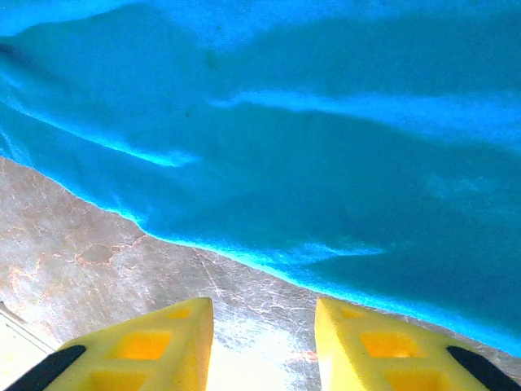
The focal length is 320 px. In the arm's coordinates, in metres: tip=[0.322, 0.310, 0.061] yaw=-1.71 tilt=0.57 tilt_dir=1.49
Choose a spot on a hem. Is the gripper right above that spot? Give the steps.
Hem: at (244, 261)
Spot straight below the gripper: (308, 258)
Error right in the picture ≈ -0.027 m
Error up in the picture ≈ -0.011 m
Picture right, in the arm's axes = (cos(yaw), sin(yaw)) = (cos(-1.71), sin(-1.71)) = (-0.139, -0.990)
Picture up, in the arm's axes = (-sin(yaw), cos(yaw)) = (0.990, -0.139)
Move = error right · picture right + error up · picture up = -0.027 · (-0.139, -0.990) + (-0.011) · (0.990, -0.139) = (-0.007, 0.028) m
Goal = tip + move = (0.322, 0.310) + (-0.007, 0.028) = (0.315, 0.338) m
Length of the move = √((-0.007)² + 0.028²) = 0.029 m
Lined up (within 0.02 m)? 0.029 ≥ 0.02, so no
